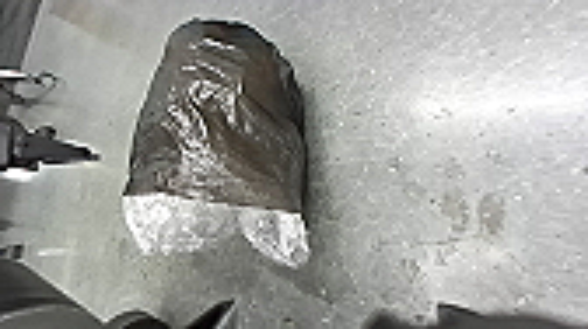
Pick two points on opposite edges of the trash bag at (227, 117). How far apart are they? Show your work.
Real span ≈ 31.0 cm
Opposite edges: (215, 243), (236, 27)
Span in pixels = sqrt((236 - 215)^2 + (243 - 27)^2) = 217 px
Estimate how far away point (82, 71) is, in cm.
134.2
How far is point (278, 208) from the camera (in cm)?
39.4
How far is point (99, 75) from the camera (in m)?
1.216
